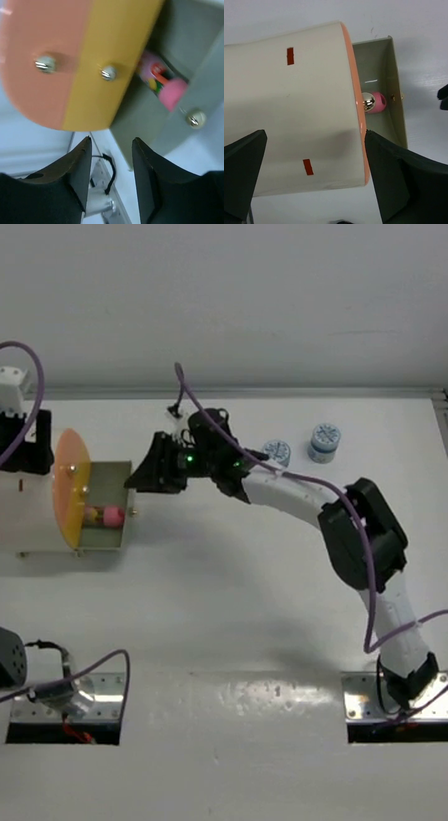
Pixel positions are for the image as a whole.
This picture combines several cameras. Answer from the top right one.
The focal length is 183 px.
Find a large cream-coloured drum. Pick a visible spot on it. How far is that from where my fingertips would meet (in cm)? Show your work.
Where the fingertips would meet: at (313, 134), depth: about 14.9 cm
Large cream-coloured drum: at (278, 116), depth: about 17.6 cm
Ahead = object depth - fingertip depth = 17.6 - 14.9 = 2.7 cm
Right of the fingertips: about -3.5 cm
Down from the fingertips: about -1.4 cm
Distance = sqrt(ahead^2 + right^2 + down^2) = sqrt(2.7^2 + (-3.5)^2 + (-1.4)^2) = 4.6 cm
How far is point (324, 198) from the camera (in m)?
0.429
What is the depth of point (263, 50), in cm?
19.2
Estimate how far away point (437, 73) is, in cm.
40.4
